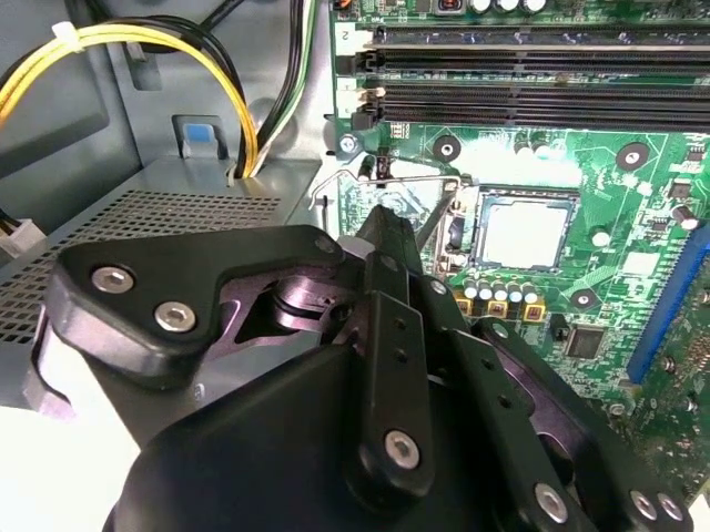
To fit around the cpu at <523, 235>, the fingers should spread 3.9 cm.
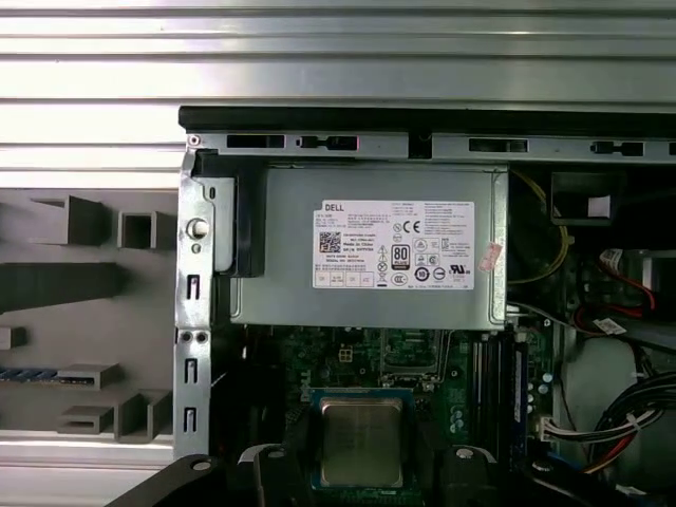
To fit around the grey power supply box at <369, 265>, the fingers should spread 7.9 cm.
